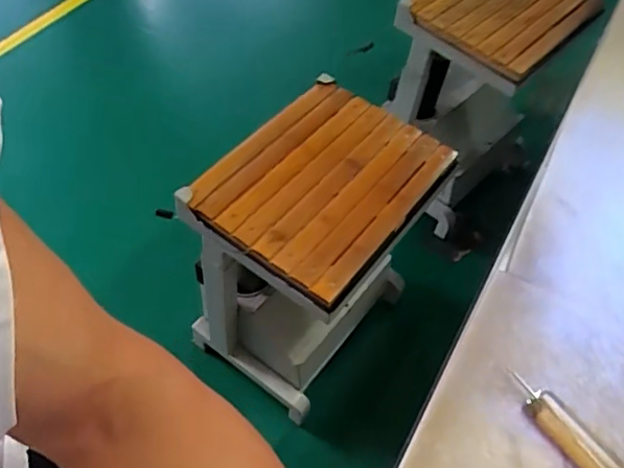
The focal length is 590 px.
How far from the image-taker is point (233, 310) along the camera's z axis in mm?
1091

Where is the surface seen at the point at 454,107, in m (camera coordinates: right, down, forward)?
(0.357, -0.319, 1.481)

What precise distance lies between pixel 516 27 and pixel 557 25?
0.297 feet

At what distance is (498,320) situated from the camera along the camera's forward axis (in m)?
0.49

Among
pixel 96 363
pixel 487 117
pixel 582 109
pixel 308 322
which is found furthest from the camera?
pixel 487 117

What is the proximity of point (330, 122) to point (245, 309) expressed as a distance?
0.37m

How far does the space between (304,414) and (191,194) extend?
537mm

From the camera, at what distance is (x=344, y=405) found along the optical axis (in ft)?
3.83

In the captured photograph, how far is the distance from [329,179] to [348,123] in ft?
0.43

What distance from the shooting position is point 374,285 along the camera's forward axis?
1.26 meters

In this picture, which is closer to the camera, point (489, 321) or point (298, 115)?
point (489, 321)

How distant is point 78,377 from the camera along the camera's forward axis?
305mm

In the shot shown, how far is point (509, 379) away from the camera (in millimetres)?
461

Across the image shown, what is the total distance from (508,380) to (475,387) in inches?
1.12

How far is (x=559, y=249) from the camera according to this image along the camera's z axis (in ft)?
1.80

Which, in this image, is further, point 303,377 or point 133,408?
point 303,377

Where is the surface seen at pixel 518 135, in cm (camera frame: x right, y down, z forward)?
(55.2, -26.4, 157.2)

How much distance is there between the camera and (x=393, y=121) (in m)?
1.01

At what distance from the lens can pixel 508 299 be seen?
0.50 m

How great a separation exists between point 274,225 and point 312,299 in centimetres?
12.8

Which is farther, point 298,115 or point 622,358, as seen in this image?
point 298,115

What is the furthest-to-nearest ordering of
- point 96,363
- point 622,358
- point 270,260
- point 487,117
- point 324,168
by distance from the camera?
point 487,117
point 324,168
point 270,260
point 622,358
point 96,363

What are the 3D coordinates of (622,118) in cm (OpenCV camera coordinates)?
(34.4, -12.8, 65.3)
